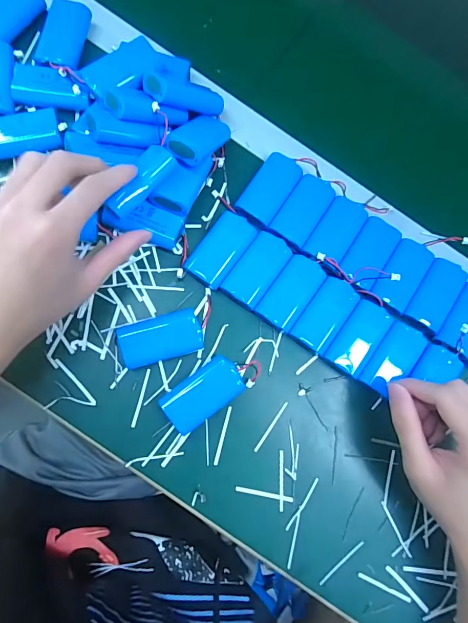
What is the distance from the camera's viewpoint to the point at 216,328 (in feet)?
1.153

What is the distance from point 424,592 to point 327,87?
0.852m

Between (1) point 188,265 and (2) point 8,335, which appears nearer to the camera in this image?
(2) point 8,335

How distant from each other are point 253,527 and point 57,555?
0.660ft

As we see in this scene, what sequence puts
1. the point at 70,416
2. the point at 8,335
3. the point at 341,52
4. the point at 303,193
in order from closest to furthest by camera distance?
the point at 8,335, the point at 70,416, the point at 303,193, the point at 341,52

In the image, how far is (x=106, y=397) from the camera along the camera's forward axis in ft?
1.091

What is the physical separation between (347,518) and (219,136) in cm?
36.1

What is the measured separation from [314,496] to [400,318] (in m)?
0.177

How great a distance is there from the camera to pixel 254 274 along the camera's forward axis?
349 millimetres

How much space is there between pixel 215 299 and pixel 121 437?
0.143m

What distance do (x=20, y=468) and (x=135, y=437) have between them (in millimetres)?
192

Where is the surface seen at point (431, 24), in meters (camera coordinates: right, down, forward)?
(0.320, -0.465, 0.628)

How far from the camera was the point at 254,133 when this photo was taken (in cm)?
37.9

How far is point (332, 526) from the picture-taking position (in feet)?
1.101

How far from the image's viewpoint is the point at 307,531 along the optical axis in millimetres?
332

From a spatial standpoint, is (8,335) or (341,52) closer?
(8,335)

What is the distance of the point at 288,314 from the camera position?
0.345 m

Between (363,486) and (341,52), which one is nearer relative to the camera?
(363,486)

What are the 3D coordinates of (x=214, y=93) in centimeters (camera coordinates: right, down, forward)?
(-1.8, -20.4, 36.4)

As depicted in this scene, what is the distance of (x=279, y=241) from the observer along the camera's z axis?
13.97 inches

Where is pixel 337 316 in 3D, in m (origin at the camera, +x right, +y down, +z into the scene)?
(0.094, 0.004, 0.352)

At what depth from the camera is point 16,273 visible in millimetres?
252

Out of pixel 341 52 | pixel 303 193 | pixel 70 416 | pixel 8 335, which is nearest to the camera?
pixel 8 335
